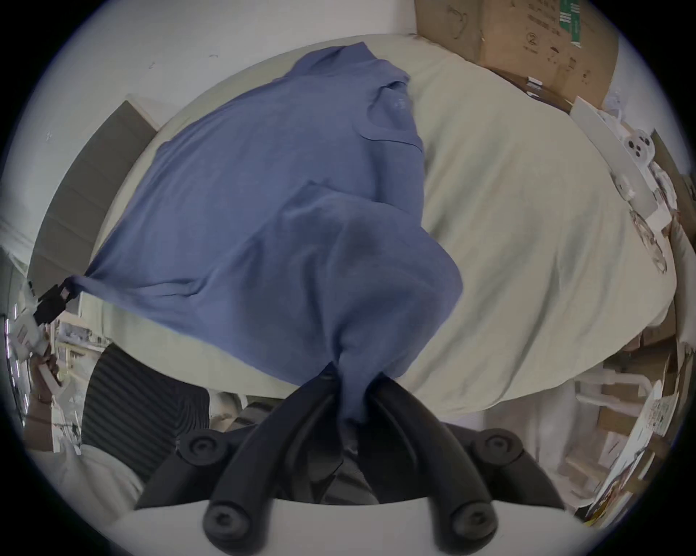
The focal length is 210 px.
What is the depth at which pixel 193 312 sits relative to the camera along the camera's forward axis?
15.2 centimetres

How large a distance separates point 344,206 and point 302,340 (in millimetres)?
96

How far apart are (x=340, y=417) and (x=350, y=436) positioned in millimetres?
13

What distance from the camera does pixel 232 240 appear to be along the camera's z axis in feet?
0.531

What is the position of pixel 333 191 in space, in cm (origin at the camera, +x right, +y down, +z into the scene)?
(-1.1, -6.8, 15.0)

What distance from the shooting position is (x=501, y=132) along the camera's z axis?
149mm

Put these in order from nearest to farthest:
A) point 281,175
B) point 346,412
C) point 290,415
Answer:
point 290,415 < point 346,412 < point 281,175

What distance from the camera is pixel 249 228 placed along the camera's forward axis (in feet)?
0.529

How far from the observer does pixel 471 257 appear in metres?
0.123

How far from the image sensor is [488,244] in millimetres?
122

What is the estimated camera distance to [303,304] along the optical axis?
0.137 m

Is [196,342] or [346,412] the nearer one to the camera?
[346,412]

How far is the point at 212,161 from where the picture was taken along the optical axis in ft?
0.604

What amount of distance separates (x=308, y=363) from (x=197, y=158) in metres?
0.278

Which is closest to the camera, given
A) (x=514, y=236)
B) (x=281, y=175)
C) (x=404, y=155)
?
(x=514, y=236)

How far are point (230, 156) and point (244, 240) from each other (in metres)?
0.117

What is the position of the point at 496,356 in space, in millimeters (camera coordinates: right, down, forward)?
(104, 54, 113)

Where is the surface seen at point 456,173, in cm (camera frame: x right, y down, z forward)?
(9.0, -8.6, 14.0)

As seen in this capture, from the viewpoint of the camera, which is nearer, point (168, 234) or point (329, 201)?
point (329, 201)

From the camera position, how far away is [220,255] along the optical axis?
0.528ft

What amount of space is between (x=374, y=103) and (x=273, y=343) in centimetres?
25.3

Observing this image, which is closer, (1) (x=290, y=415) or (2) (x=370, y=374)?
(1) (x=290, y=415)
